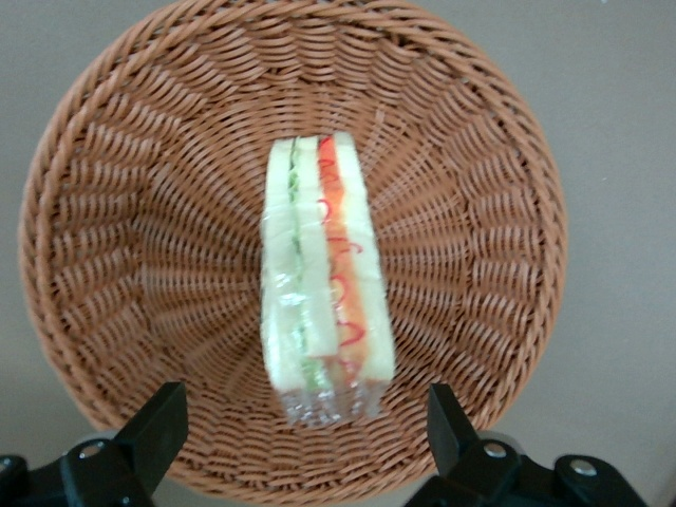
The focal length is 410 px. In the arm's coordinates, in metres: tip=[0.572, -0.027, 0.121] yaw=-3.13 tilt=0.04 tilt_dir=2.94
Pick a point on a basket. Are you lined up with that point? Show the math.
Basket: at (128, 210)
Spot straight below the gripper: (310, 390)
Error right in the image ~ -0.113 m
Error up in the image ~ 0.066 m
Image right, in the arm's axes = (cos(yaw), sin(yaw)) = (cos(-3.13), sin(-3.13)) = (-1.000, -0.012)
Image up, in the arm's axes = (-sin(yaw), cos(yaw)) = (0.012, -1.000)
Move = error right * image right + error up * image up = -0.113 * (-1.000, -0.012) + 0.066 * (0.012, -1.000) = (0.114, -0.065) m
Target = tip + move = (0.572, -0.027) + (0.114, -0.065) = (0.686, -0.092) m
Length of the move = sqrt(0.114**2 + (-0.065)**2) = 0.131 m
Lined up (within 0.02 m)? 0.131 >= 0.02, so no
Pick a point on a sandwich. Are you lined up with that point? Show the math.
Sandwich: at (322, 276)
Spot straight below the gripper: (310, 390)
Error right in the image ~ 0.005 m
Error up in the image ~ 0.043 m
Image right, in the arm's axes = (cos(yaw), sin(yaw)) = (cos(-3.13), sin(-3.13)) = (-1.000, -0.012)
Image up, in the arm's axes = (-sin(yaw), cos(yaw)) = (0.012, -1.000)
Move = error right * image right + error up * image up = 0.005 * (-1.000, -0.012) + 0.043 * (0.012, -1.000) = (-0.004, -0.043) m
Target = tip + move = (0.572, -0.027) + (-0.004, -0.043) = (0.568, -0.070) m
Length of the move = sqrt((-0.004)**2 + (-0.043)**2) = 0.043 m
Lined up (within 0.02 m)? 0.043 >= 0.02, so no
